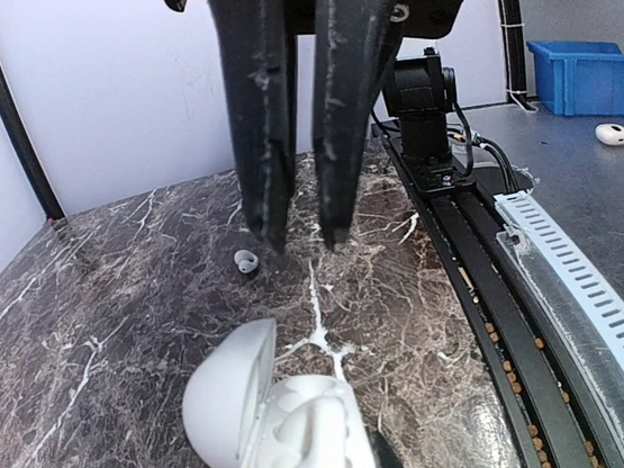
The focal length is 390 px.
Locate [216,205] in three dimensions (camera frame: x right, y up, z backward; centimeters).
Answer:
(-13.6, 4.1, -53.9)

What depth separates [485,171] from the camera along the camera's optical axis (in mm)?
443

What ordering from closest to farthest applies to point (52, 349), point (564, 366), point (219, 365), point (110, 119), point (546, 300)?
point (219, 365)
point (564, 366)
point (546, 300)
point (52, 349)
point (110, 119)

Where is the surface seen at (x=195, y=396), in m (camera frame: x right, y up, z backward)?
(-0.022, -0.030, -0.065)

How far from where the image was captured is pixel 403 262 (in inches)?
13.28

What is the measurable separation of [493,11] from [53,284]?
0.850 metres

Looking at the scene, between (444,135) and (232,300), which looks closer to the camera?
(232,300)

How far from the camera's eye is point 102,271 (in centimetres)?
45.1

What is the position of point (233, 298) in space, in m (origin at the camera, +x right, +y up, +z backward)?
(-0.073, -0.060, -0.348)

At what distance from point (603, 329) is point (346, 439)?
24.9cm

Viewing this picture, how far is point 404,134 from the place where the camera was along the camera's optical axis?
0.465 m

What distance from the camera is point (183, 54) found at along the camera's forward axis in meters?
0.614

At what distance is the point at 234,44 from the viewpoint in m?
0.053

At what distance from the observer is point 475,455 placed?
0.177 meters

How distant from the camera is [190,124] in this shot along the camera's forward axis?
26.84 inches

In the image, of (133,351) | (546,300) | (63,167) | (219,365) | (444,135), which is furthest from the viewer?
(63,167)

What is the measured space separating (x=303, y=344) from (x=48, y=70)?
2.450 feet

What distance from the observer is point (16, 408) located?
266 mm

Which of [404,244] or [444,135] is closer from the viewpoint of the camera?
[404,244]

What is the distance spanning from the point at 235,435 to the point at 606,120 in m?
0.720

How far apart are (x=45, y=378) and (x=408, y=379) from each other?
33.5 centimetres

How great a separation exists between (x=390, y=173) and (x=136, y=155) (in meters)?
0.512
